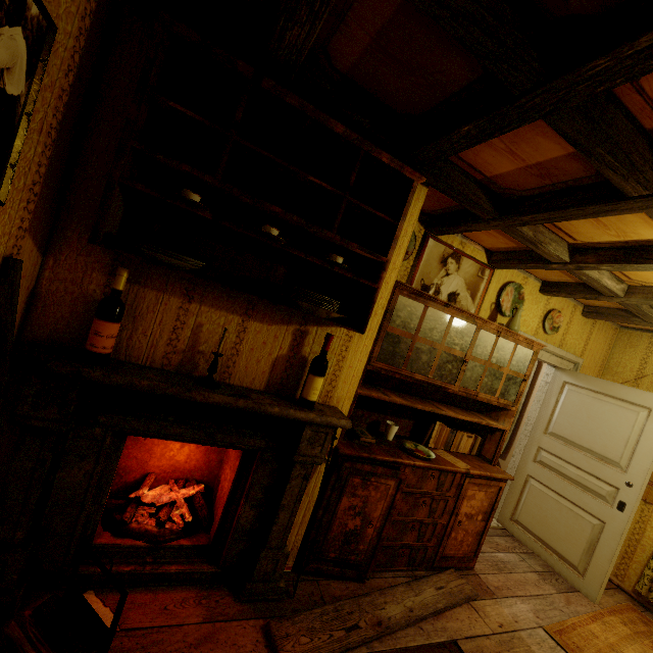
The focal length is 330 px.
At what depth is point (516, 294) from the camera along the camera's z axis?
11.4 ft

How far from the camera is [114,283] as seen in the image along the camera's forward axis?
4.99 ft

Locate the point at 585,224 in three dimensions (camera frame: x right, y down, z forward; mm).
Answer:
(1707, -670, 2154)

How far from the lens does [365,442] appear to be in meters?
2.47

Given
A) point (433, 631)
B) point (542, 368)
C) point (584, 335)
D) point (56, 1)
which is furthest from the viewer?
point (542, 368)

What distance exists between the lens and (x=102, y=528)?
1.97m

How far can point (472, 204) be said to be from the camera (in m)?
2.17

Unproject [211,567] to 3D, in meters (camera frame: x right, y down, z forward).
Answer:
(-0.72, 1.50, 2.04)

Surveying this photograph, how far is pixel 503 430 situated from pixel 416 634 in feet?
5.88

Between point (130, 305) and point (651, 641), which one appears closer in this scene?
point (130, 305)

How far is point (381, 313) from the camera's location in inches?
88.0

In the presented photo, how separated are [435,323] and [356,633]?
206 centimetres

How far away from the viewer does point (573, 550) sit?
3377mm

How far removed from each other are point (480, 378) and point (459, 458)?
2.55 ft

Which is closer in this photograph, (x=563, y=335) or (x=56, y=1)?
(x=56, y=1)

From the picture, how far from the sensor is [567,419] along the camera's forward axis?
3.77 meters

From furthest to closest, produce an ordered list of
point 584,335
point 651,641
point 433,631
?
point 584,335, point 651,641, point 433,631

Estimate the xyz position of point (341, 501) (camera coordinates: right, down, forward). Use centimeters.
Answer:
(11, 125, 233)

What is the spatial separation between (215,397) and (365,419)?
159 cm

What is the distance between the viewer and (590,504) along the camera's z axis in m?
3.37

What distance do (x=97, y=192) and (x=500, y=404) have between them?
3.34 m

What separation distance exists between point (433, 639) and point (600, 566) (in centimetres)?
219

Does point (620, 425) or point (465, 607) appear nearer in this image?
point (465, 607)
